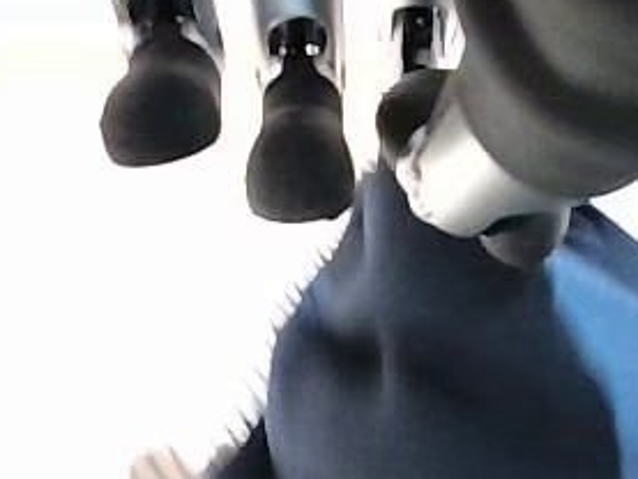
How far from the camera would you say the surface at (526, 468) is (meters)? From the lens, the surface at (526, 468) is about 0.13 meters away.
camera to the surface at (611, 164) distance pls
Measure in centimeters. The depth of the surface at (611, 164) is 8 centimeters.
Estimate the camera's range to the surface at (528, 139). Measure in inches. The surface at (528, 139) sits 3 inches from the camera.
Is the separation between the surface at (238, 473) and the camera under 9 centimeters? No.
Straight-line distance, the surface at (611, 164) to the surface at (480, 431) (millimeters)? The surface at (611, 164) and the surface at (480, 431) sit about 74 millimeters from each other.
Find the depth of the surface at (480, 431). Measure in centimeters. The range from the camera to the surface at (480, 431) is 14 centimeters.
